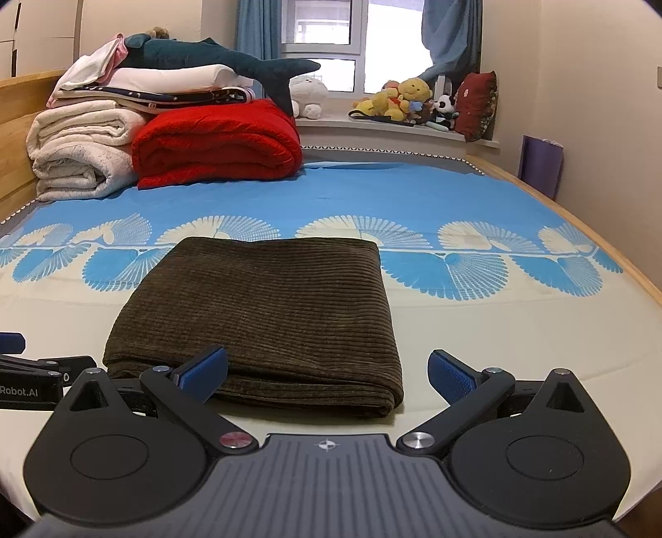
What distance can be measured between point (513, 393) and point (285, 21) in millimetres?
2510

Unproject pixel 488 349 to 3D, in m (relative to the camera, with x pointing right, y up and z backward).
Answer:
(0.209, -0.094, -0.368)

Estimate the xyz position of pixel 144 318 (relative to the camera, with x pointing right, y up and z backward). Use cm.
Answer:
(-21.8, -4.6, -31.4)

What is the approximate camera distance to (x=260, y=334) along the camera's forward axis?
31.9 cm

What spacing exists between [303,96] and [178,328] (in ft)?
4.456

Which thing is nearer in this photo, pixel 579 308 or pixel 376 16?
pixel 579 308

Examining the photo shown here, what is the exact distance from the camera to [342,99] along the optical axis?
1875mm

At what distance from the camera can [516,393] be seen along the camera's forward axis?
7.6 cm

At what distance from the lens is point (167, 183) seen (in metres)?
0.915

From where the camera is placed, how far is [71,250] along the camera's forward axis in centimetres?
55.7

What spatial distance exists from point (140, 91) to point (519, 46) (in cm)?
173.5

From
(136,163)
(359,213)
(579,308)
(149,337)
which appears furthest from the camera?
(136,163)

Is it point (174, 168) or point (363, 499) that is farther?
point (174, 168)

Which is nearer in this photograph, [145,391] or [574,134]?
[145,391]

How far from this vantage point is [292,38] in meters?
1.754

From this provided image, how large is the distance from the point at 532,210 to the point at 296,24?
206.1 centimetres

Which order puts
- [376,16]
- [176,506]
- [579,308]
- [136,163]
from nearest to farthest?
[176,506]
[579,308]
[136,163]
[376,16]

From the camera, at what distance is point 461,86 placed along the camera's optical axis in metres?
1.342

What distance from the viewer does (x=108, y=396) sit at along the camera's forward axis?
2.50 inches

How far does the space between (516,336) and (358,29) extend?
7.549ft

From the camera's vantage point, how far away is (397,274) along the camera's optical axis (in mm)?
520

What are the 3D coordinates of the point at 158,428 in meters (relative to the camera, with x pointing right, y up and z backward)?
(-0.038, -0.033, -0.056)

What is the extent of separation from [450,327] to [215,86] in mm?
1000
